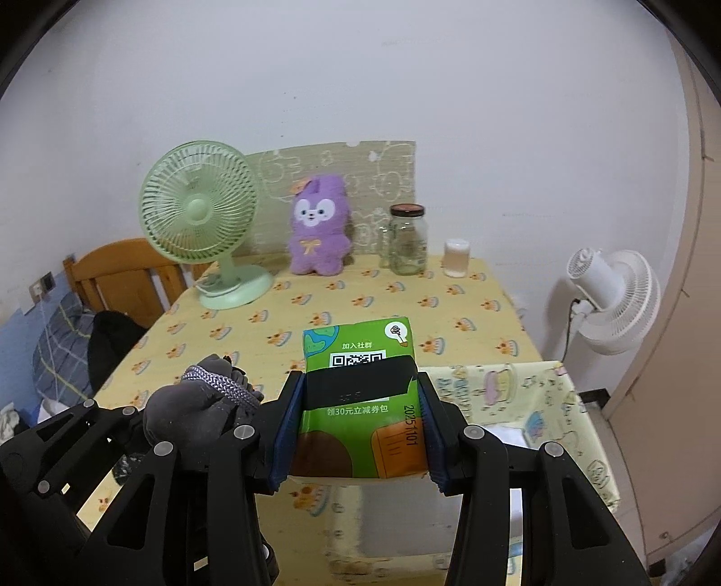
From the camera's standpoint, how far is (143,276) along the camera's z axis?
2.446 feet

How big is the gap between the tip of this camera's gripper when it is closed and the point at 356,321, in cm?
32.2

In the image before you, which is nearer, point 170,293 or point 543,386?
point 543,386

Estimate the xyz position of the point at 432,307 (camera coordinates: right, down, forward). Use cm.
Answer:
(12.9, -0.3, 47.1)

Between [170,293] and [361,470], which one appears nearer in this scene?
[361,470]

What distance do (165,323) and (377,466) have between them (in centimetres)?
56.1

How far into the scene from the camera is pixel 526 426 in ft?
0.760

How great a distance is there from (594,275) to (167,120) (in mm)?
1141

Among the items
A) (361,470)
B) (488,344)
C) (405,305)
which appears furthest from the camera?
(405,305)

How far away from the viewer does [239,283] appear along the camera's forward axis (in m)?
0.542

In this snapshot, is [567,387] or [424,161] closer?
[567,387]

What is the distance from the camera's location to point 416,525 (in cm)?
17.8

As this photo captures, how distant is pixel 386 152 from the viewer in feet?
1.798

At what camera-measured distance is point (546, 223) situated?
1.905ft

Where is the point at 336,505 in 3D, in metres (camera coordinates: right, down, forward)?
(-0.012, 0.111, 0.129)

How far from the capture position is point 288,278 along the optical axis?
60.2 centimetres

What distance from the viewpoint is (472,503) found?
50mm

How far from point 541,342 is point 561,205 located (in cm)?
45.7

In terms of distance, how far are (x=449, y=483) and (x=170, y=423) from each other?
103mm

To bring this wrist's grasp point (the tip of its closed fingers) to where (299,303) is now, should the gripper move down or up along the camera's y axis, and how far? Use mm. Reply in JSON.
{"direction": "up", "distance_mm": 47}

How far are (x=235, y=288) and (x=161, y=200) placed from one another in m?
0.244

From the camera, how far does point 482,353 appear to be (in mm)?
365

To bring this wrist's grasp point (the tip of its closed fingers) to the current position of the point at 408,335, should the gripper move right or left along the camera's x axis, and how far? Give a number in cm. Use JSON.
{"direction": "right", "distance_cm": 2.1}

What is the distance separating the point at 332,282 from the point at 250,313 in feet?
0.585

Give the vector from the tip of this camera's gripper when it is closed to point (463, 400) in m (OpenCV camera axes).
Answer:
(0.092, 0.045, 0.096)

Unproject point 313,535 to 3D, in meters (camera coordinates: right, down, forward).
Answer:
(-0.039, 0.198, 0.181)

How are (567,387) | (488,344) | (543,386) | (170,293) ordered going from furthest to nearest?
1. (170,293)
2. (488,344)
3. (543,386)
4. (567,387)
